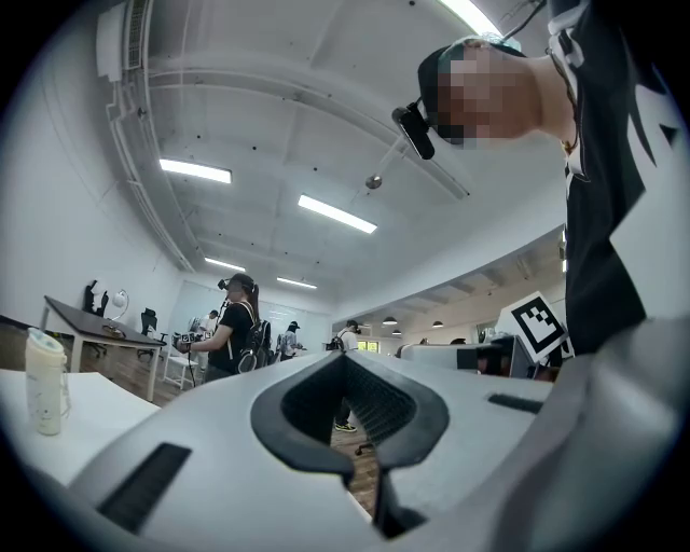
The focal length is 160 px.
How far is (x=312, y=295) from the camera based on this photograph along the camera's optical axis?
5847 millimetres

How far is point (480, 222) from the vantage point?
1.997m

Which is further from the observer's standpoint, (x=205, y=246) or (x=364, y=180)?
(x=205, y=246)

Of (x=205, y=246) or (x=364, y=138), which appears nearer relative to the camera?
(x=364, y=138)

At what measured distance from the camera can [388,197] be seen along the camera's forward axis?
2794mm

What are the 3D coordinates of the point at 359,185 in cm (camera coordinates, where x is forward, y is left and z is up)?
(262.4, -26.4, 153.1)

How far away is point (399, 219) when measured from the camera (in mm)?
3269

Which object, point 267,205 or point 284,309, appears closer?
point 267,205

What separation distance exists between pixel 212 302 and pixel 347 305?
4.363 m

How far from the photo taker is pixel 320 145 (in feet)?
6.534

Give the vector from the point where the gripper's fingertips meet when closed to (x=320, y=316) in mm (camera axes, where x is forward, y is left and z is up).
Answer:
(5623, 860, -1485)

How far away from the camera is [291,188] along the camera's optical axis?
272.7cm

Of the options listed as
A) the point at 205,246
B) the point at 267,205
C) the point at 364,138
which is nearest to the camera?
the point at 364,138

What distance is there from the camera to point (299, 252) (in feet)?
15.481

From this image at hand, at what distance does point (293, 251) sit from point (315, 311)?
2.299 meters

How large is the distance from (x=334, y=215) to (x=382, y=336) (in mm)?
5439

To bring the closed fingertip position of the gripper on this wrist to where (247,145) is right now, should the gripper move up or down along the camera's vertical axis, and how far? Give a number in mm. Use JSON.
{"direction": "up", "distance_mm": 2057}

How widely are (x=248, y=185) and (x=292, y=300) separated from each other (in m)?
3.891

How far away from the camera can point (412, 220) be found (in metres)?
3.257

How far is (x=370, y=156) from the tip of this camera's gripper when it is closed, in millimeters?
2730

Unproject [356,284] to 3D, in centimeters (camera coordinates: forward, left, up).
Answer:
(505.3, -37.3, -31.9)

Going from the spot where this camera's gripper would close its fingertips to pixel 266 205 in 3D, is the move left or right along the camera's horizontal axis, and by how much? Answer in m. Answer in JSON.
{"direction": "left", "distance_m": 1.644}

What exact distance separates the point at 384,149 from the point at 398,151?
11.14 inches

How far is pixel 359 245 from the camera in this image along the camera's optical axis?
13.920 feet

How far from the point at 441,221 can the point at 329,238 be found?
2.578 metres

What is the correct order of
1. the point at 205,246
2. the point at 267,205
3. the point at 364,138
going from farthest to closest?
the point at 205,246 → the point at 267,205 → the point at 364,138

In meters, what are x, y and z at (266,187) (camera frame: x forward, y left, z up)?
(2.684, 1.455, 1.635)
